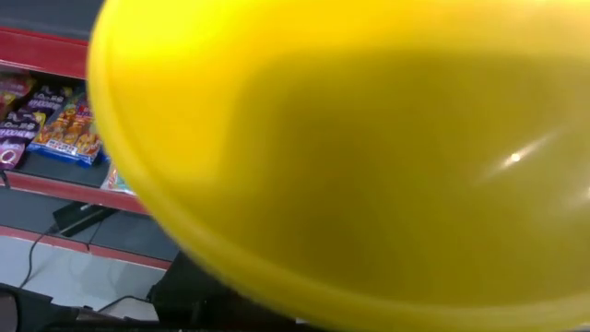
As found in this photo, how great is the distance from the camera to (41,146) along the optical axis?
68.7 cm

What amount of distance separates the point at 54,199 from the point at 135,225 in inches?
12.71

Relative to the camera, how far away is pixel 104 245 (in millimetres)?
1029

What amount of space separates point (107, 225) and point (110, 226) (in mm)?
10

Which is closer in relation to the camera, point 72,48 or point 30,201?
point 72,48

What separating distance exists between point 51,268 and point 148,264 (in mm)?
376

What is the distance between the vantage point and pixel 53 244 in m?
1.078

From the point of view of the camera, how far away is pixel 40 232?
3.394 feet

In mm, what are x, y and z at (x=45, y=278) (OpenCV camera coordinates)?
(-879, 402, 1070)

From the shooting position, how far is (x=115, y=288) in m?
1.061

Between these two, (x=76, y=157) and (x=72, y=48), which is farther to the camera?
(x=76, y=157)

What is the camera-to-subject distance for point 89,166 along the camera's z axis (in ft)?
2.256

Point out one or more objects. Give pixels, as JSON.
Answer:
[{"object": "yellow lid", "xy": [370, 138]}]

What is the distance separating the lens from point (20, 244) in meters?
1.108

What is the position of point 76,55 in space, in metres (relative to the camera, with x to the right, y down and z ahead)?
(-0.226, -0.115, 0.312)

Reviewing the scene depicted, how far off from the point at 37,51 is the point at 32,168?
20.16 inches

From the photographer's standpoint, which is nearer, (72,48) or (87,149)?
(72,48)

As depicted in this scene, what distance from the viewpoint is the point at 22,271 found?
107.7cm
